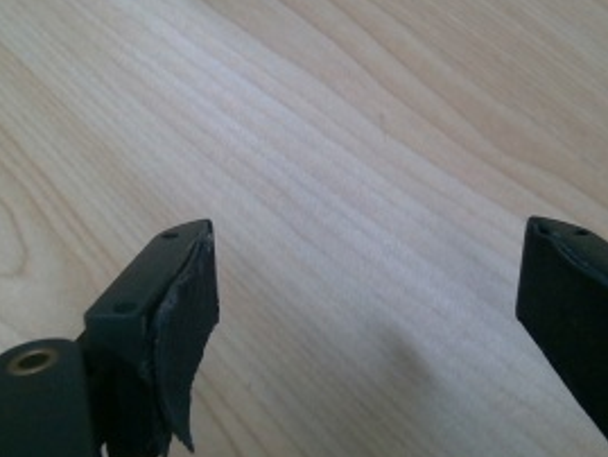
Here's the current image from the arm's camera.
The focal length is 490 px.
[request] Camera-to-spot at pixel <459, 186> range?
[reply] ~5.9 inches.
[request] The spot at pixel <579, 449> from the spot at pixel <12, 358>, distance?
[reply] ~5.2 inches.
[request] Report the depth value at the spot at pixel <168, 240>.
[reply] ~3.5 inches.
[request] Okay, the spot at pixel <233, 173> versus the spot at pixel <12, 358>: which one's closer to the camera?
[reply] The spot at pixel <12, 358>.
[request] How far back from the lens is the spot at pixel <220, 23>?
[reply] ~6.4 inches.
[request] which is deeper the spot at pixel <579, 449> or the spot at pixel <563, 351>
[reply] The spot at pixel <579, 449>.
[request] If you measured straight from the spot at pixel <220, 23> to the spot at pixel <168, 240> with a ruler, what would you get?
[reply] ~4.0 inches.
